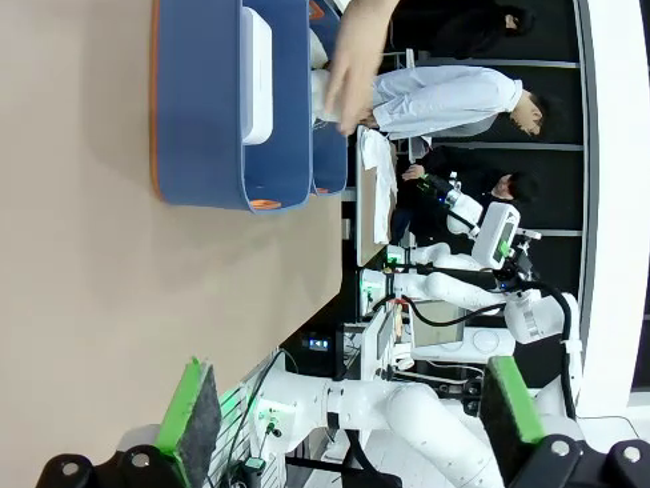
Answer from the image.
Along the camera's viewing axis, the surface at 578,236 is 4.37 m out.
The real-world distance between the surface at 163,108 and the clock located at 259,79 is approximately 0.10 m.
From the lens, the surface at 60,146 is about 0.31 m away.
The clock located at 259,79 lies at roughly 0.46 m from the camera.
The surface at 68,140 and the basket located at 209,84 sit about 0.13 m from each other.
Of the surface at 629,363 and the surface at 163,108, the camera is closer to the surface at 163,108.
The scene depth at the basket located at 209,84 is 0.39 m.
